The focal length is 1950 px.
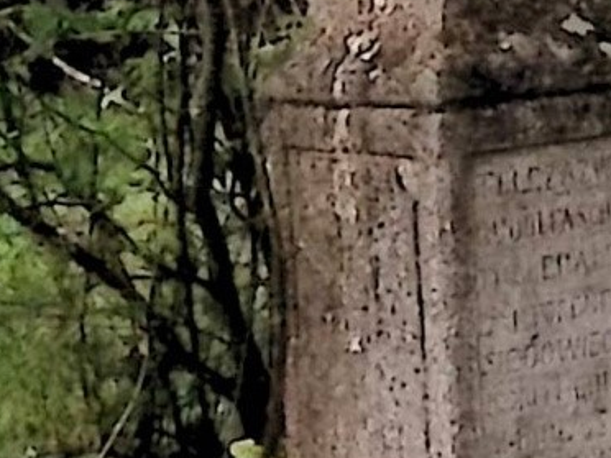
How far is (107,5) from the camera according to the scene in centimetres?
378

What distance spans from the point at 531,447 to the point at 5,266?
142 cm

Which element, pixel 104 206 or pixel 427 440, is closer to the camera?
pixel 427 440

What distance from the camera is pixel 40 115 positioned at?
383 cm

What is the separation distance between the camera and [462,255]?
305 centimetres

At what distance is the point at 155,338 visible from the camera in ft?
12.2

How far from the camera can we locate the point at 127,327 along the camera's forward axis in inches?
150

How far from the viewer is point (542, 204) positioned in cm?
315

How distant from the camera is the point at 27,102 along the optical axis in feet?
12.6

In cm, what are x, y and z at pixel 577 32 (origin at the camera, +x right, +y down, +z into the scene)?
(45, -32, 321)

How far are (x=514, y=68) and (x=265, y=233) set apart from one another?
0.68 m

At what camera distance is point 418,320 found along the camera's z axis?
3.10 metres

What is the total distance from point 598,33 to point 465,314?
0.54 meters

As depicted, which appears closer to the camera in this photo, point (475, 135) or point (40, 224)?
point (475, 135)

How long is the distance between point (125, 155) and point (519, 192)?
930 mm

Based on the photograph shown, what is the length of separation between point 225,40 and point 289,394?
684mm

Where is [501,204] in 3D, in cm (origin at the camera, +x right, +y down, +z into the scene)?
(31, -4, 310)

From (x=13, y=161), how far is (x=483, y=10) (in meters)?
1.05

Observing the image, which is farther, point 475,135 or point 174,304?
point 174,304

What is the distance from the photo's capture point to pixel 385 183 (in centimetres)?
312

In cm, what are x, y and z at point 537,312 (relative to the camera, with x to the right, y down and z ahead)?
(38, 14, 315)
